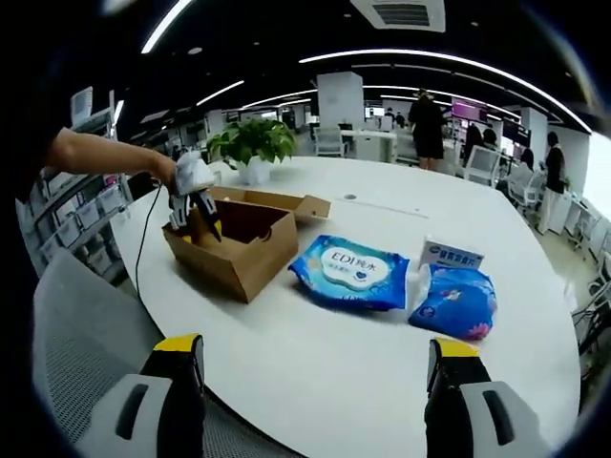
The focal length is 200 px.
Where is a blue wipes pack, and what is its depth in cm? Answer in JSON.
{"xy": [345, 274], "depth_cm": 30.0}
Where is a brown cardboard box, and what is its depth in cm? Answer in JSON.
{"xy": [258, 245], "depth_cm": 29.6}
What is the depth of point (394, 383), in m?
0.183
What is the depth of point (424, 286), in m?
0.252
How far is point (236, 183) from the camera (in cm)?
89.7
